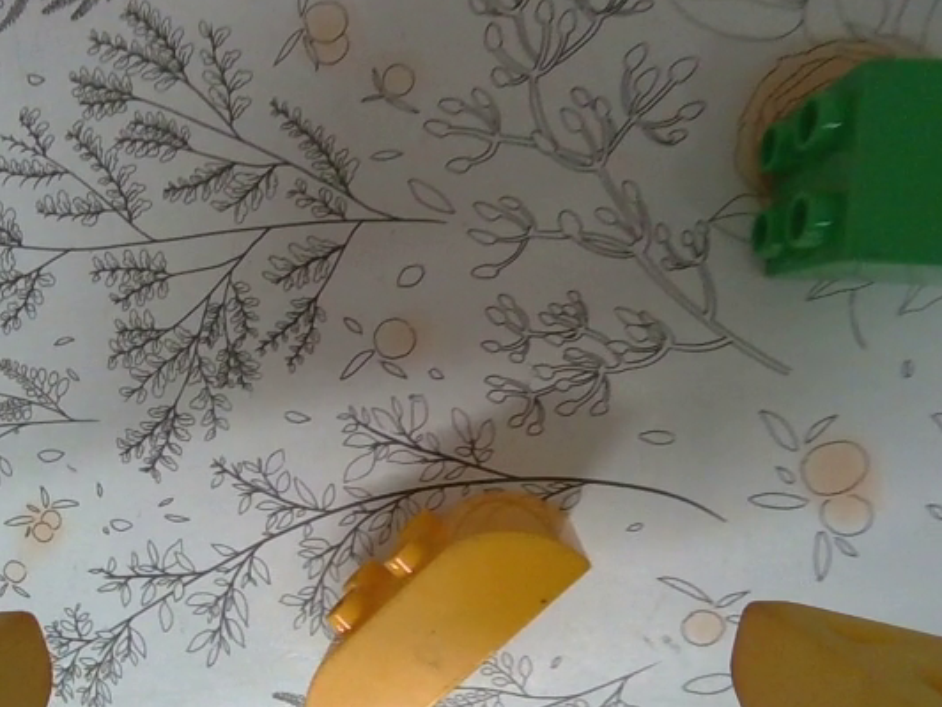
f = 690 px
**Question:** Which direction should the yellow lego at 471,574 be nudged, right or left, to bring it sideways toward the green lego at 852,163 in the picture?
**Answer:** right

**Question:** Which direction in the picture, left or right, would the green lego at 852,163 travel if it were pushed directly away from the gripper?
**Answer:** right

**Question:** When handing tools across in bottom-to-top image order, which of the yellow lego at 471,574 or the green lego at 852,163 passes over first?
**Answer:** the yellow lego

